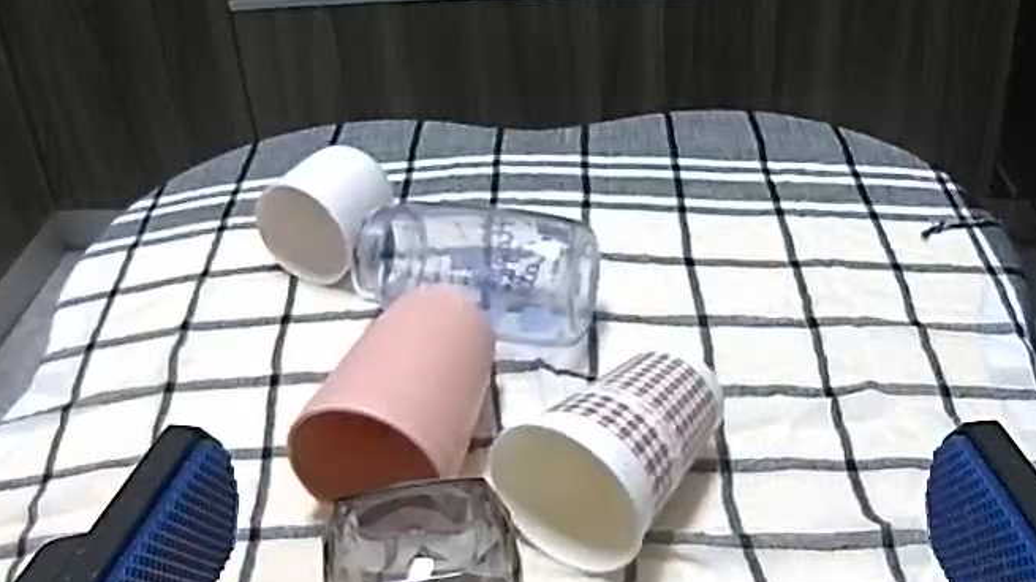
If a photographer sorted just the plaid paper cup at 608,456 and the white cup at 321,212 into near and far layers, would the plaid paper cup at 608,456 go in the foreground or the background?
The foreground.
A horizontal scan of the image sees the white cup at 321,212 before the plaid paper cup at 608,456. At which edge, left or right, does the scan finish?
Right.
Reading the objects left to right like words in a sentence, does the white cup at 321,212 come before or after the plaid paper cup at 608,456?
Before.
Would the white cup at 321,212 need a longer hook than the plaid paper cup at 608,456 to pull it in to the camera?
Yes.
